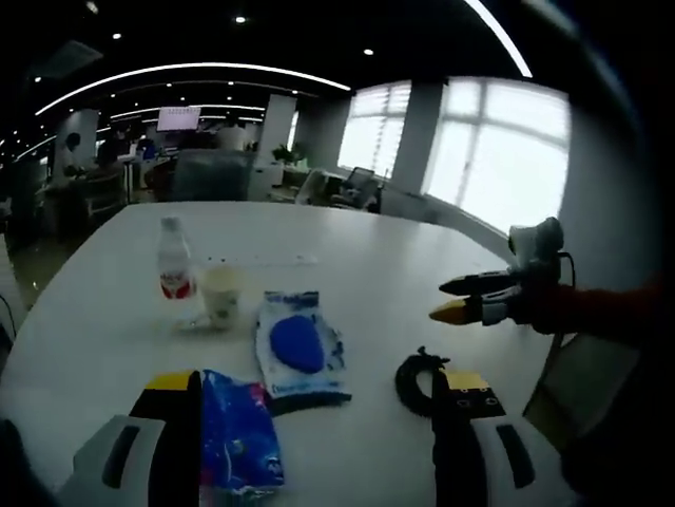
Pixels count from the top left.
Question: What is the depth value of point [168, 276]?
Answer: 25.1 cm from the camera.

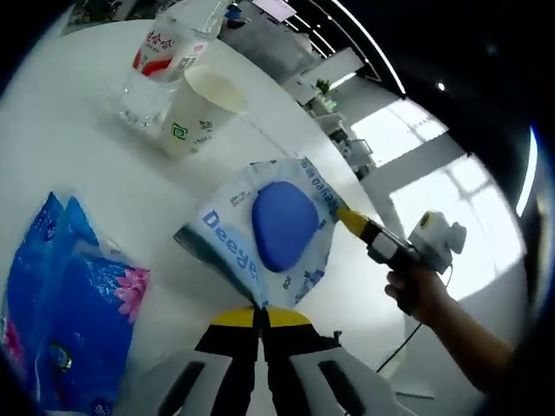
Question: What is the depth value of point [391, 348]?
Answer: 36.5 cm from the camera.

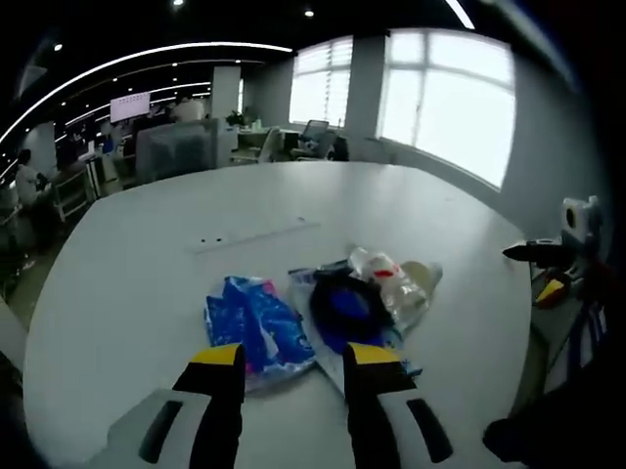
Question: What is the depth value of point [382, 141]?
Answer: 235.2 cm from the camera.

